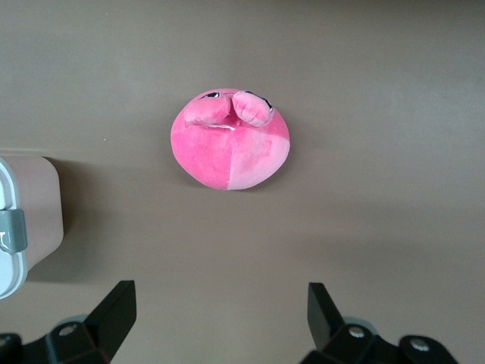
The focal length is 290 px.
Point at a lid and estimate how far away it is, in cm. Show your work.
Location: (14, 268)
Edge pixels: (14, 174), (14, 292)
Apparent size = 292 - 174 = 118 px
Actual size ≈ 18.5 cm
Depth = focal length * actual size / apparent size = 290 * 18.5 / 118 = 45.5 cm
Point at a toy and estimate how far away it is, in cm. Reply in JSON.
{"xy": [229, 138], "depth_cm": 40.2}
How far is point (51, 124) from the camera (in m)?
0.55
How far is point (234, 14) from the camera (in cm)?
49.9
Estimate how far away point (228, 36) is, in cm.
50.6
